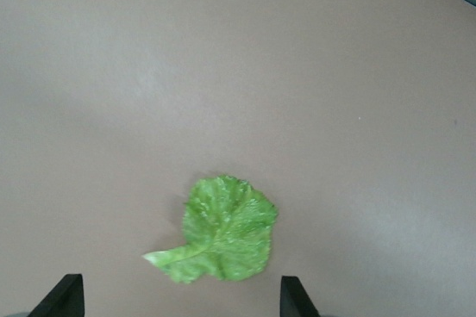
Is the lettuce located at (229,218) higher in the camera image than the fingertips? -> Yes
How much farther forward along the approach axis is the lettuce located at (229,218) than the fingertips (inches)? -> 9.4 in
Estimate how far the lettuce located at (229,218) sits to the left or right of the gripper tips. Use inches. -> Right by 1.7 in
